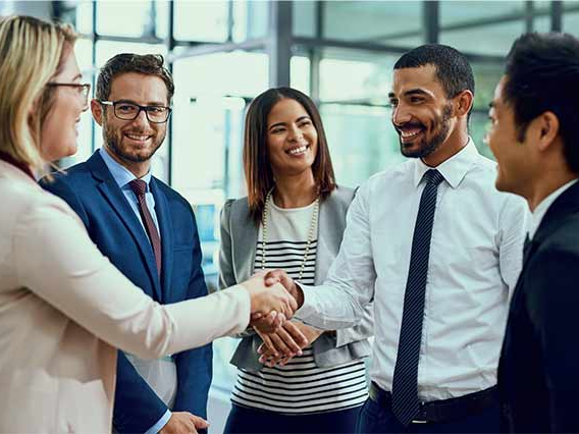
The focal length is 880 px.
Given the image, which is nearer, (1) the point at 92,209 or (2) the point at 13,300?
(2) the point at 13,300

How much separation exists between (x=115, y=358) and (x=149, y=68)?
0.99 m

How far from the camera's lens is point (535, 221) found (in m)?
1.58

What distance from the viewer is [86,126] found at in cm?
892

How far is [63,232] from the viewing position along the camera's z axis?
1.55 metres

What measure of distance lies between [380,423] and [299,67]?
13.8ft

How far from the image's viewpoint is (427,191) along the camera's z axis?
2.26m

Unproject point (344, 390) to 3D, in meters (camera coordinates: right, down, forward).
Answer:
(0.16, 0.53, 2.66)

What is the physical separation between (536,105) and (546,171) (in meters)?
0.12

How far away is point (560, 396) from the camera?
138cm

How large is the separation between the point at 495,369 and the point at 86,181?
45.4 inches

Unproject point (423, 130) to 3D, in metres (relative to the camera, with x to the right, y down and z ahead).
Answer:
(0.35, -0.22, 2.29)

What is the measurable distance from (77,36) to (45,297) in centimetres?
56

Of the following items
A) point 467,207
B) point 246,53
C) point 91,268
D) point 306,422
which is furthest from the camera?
point 246,53

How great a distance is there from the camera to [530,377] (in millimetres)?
1487

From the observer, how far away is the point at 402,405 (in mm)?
2137

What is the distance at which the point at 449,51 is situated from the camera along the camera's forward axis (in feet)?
7.68

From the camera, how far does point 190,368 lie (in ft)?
8.09

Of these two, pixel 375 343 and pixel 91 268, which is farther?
pixel 375 343

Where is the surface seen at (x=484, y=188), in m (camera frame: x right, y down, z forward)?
(0.49, -0.07, 2.20)

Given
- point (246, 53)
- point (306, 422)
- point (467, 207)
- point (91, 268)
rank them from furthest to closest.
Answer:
point (246, 53) > point (306, 422) > point (467, 207) > point (91, 268)

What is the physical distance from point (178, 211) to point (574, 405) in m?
1.42
